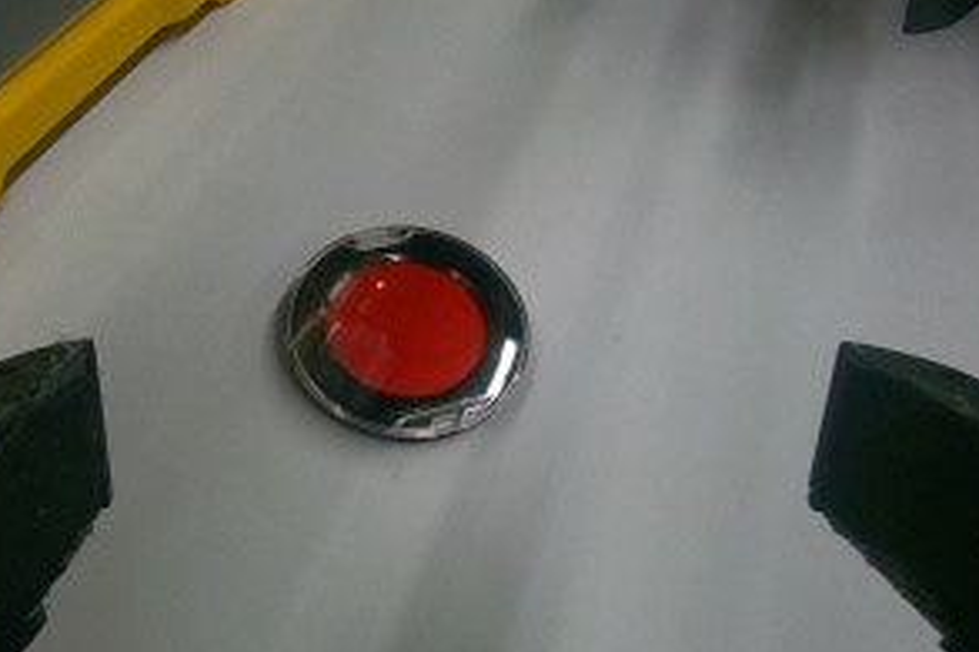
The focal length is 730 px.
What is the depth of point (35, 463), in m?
0.072
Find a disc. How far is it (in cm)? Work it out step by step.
Position in the image: (409, 332)
Endpoints: (282, 332), (526, 332)
Span in pixels = 526 − 282 = 244 px
True span ≈ 6.3 cm
Distance = focal length × true span / span in pixels = 730 × 6.3 / 244 = 18.8 cm
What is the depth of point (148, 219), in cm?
21.1
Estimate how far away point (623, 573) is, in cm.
16.6
